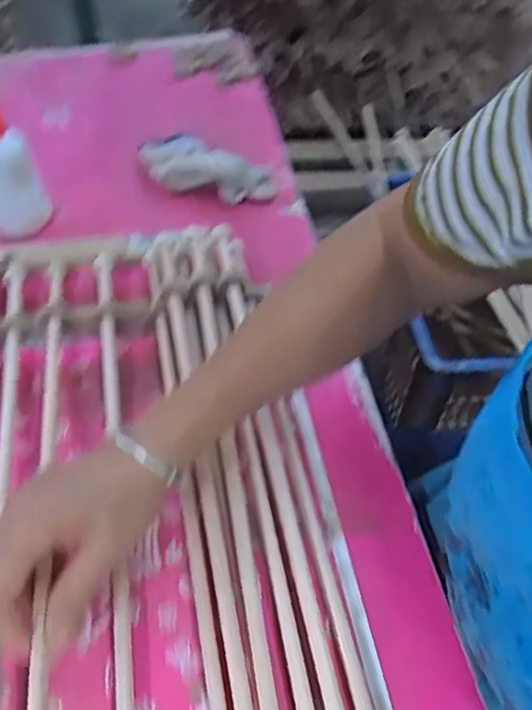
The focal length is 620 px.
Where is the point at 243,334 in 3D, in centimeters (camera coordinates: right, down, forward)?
(-1.5, -1.3, 40.6)

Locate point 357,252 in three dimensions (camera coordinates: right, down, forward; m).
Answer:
(0.057, -0.064, 0.394)

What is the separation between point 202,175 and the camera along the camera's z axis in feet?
2.176

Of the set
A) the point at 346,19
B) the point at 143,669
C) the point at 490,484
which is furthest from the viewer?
the point at 346,19

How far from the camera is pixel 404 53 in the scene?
163.2 centimetres

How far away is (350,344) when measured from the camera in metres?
0.426

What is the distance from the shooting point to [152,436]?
0.365 m

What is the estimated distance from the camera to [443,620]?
387 millimetres

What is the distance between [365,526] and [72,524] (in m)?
0.201

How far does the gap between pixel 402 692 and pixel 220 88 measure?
724 millimetres

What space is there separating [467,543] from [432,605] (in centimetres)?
9.7

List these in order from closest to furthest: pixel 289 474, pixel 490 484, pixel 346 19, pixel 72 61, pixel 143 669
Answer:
pixel 490 484 < pixel 143 669 < pixel 289 474 < pixel 72 61 < pixel 346 19

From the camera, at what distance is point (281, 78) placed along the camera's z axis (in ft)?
5.274

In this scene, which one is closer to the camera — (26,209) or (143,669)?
(143,669)

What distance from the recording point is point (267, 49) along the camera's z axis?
1567mm

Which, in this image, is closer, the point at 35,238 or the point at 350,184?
the point at 35,238

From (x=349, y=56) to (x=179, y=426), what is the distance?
1.488 metres

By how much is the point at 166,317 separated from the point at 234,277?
0.068 meters

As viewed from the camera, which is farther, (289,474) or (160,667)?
(289,474)

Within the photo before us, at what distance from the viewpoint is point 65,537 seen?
34.2 centimetres

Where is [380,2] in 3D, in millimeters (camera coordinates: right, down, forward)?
(273, -844, 1515)

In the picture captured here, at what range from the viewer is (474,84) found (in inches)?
64.95

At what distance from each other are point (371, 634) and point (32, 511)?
216 millimetres
